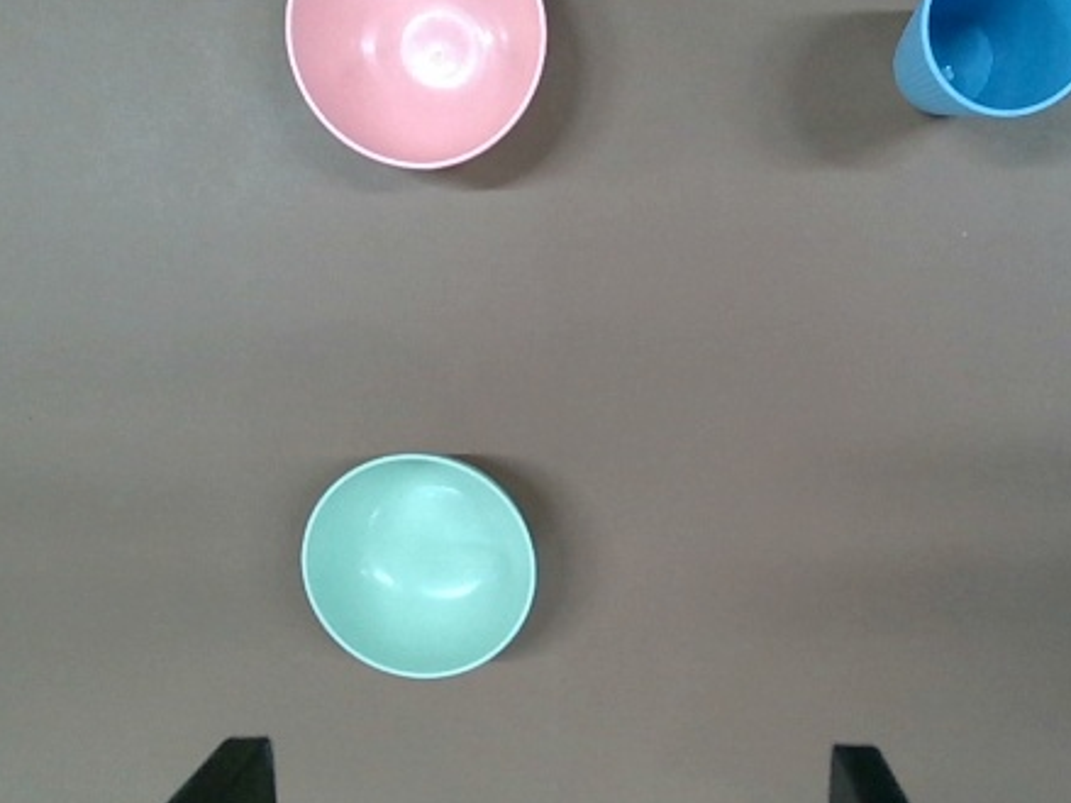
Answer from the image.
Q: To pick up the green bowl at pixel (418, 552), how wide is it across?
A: 13.6 centimeters.
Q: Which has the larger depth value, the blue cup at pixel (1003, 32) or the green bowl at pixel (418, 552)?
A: The green bowl.
